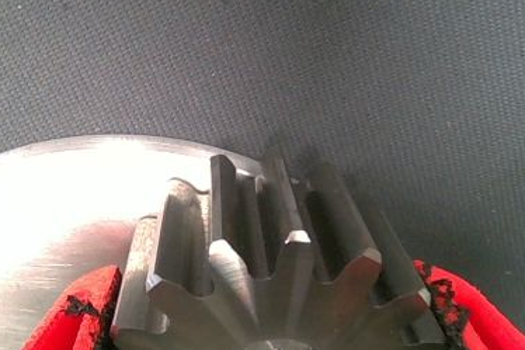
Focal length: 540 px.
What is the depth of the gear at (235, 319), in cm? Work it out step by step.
Real size ≈ 4.6 cm
Opposite edges: (115, 319), (433, 319)
Size in pixels = 433 - 115 = 318 px
Distance from the camera = focal length · real size / size in pixels = 540 · 4.6 / 318 = 7.8 cm
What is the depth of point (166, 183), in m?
0.102
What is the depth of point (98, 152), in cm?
10.0
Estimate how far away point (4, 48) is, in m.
0.096
